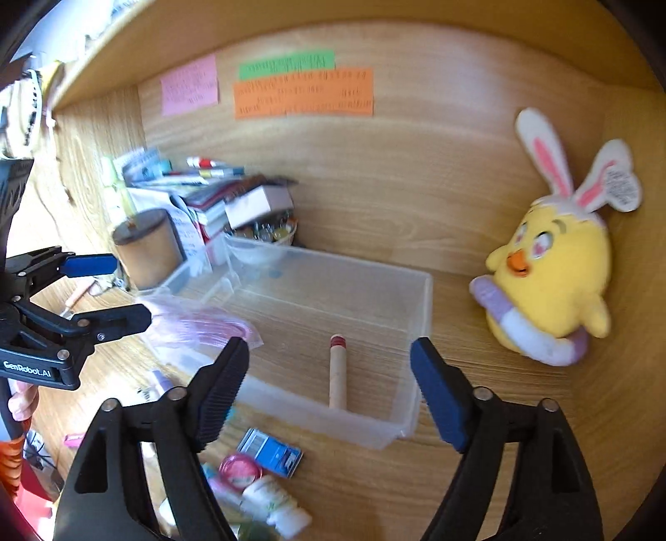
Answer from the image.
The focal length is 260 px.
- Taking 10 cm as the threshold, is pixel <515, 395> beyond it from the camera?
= yep
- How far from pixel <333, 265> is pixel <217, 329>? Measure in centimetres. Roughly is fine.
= 13
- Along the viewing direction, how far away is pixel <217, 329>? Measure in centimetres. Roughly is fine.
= 20
